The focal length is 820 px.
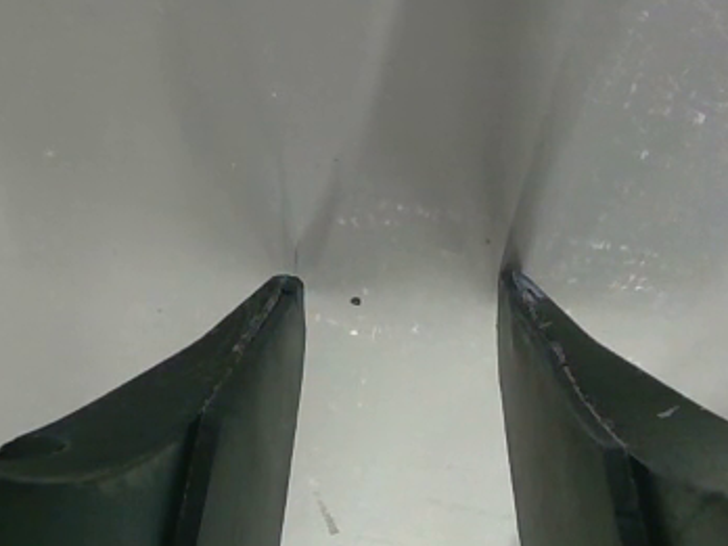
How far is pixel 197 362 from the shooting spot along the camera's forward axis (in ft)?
0.338

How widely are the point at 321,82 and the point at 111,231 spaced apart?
5.5 cm

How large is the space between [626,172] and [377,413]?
0.270 feet

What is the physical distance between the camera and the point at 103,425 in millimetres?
83

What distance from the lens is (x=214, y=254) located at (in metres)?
0.155

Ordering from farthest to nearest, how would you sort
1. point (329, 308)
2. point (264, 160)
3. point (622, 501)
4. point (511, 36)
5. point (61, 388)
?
1. point (61, 388)
2. point (329, 308)
3. point (264, 160)
4. point (511, 36)
5. point (622, 501)

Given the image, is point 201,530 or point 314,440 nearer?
point 201,530

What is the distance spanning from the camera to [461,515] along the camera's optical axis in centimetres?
21.0

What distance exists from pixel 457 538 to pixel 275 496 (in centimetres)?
10.7

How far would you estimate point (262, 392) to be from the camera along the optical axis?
0.364 feet

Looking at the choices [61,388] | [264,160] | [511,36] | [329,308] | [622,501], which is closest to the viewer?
[622,501]

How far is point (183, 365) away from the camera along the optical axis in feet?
0.336

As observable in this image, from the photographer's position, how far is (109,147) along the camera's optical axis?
14.0cm

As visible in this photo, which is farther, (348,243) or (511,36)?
(348,243)

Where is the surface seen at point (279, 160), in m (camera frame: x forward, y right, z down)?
(0.136, -0.014, -0.019)

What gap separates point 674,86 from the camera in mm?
116

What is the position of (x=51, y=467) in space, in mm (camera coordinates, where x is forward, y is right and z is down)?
(68, -25, 15)

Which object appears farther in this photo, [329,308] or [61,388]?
[61,388]

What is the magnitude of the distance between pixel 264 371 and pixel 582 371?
4.2cm

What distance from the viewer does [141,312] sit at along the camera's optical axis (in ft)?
0.560

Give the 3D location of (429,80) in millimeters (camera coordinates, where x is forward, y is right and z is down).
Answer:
(121, 10, -29)

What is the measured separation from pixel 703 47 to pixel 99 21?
0.089m
